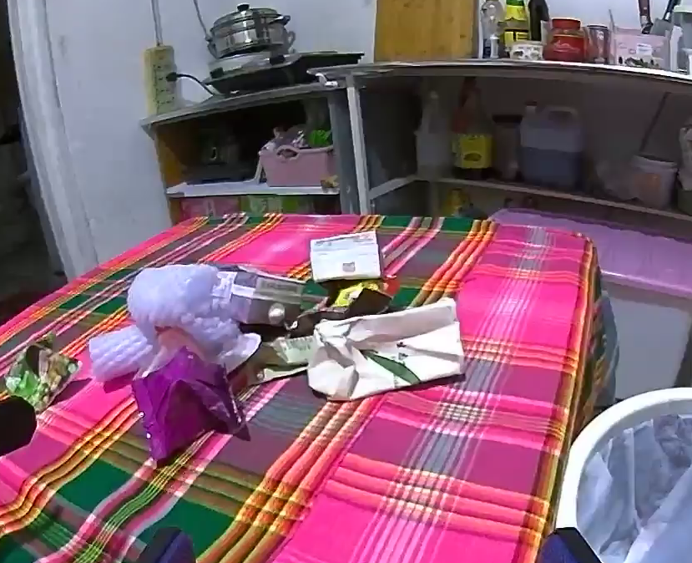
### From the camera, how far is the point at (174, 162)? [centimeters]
159 cm

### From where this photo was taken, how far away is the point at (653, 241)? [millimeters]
1042 mm

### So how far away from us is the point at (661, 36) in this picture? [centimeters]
103 cm

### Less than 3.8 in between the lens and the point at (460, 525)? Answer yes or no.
No

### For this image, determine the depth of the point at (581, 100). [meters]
1.22 m

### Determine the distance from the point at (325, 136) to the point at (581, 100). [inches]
27 in

